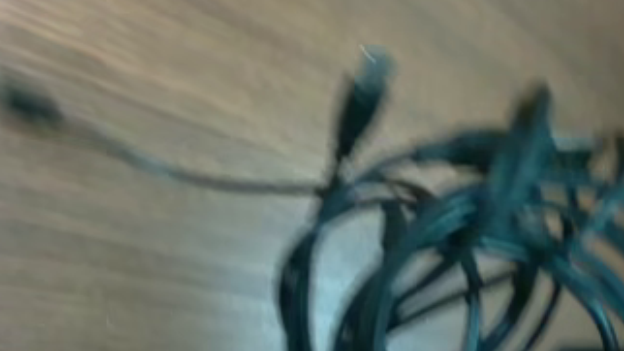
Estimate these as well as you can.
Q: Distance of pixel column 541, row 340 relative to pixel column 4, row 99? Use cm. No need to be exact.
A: Around 41cm.
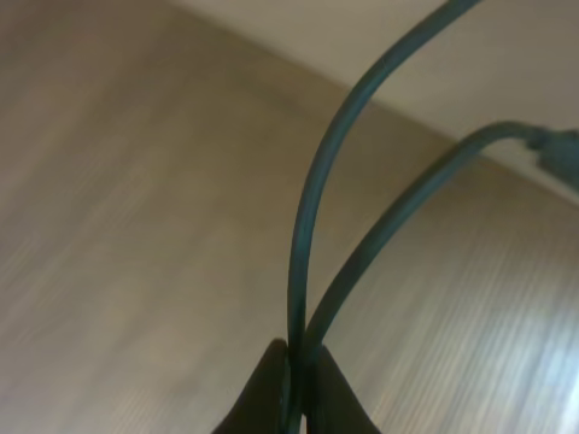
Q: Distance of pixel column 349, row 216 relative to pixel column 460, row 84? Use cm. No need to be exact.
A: Around 12cm.
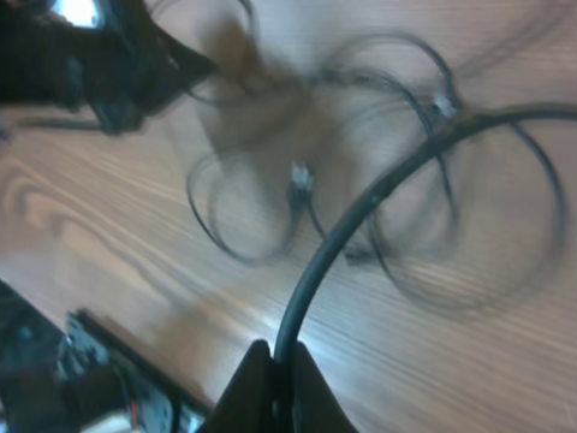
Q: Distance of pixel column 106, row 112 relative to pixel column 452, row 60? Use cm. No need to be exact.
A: Around 26cm.
